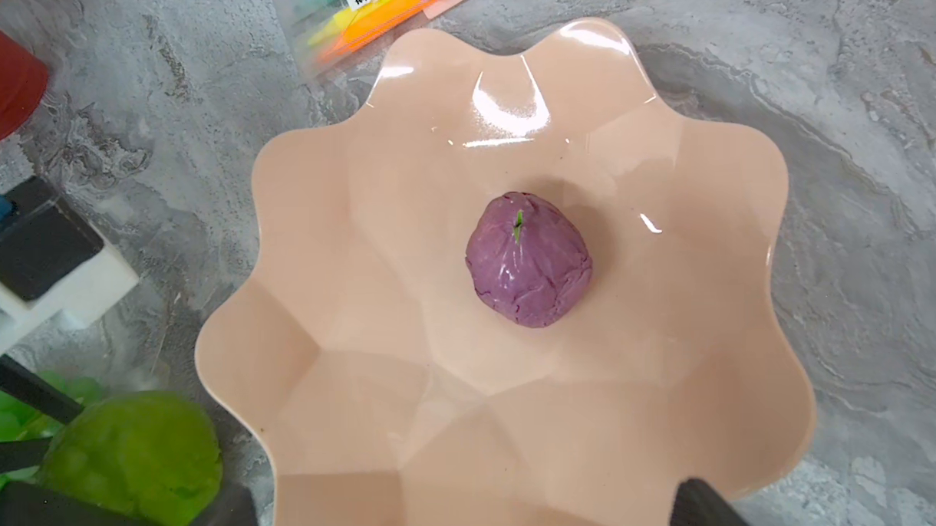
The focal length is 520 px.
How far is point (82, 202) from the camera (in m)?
0.38
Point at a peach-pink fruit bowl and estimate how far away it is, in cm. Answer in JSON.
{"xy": [477, 442], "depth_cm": 23.6}
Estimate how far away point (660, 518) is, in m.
0.18
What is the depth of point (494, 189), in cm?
28.9
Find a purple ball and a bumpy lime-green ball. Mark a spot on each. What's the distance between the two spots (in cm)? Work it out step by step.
Purple ball: at (527, 269), depth ≈ 22.2 cm
Bumpy lime-green ball: at (132, 457), depth ≈ 23.1 cm
Gap across the image ≈ 19.3 cm
Depth gap = 23.1 - 22.2 = 0.9 cm
Straight-line distance = √(gap across the image² + depth gap²) = √(19.3² + 0.9²) = 19.3 cm
